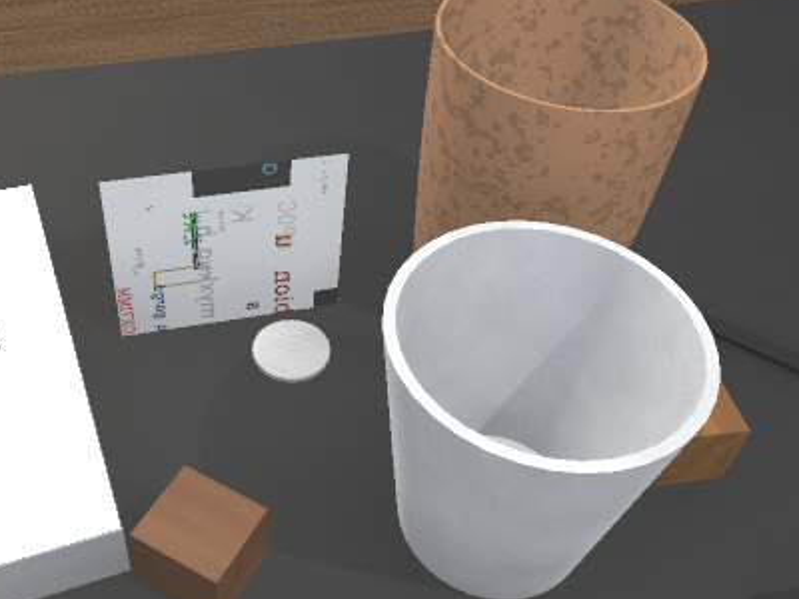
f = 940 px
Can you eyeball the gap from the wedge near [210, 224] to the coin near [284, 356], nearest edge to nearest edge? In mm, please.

6 millimetres

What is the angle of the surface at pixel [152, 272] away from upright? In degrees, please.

0°

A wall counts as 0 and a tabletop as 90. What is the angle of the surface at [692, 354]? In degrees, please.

9°

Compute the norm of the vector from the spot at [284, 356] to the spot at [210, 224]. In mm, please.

51 millimetres

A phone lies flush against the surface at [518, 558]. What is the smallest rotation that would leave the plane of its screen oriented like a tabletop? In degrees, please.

82°

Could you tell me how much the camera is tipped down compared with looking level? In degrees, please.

46°

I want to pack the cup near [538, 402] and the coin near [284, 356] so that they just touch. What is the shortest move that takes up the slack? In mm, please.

43 millimetres

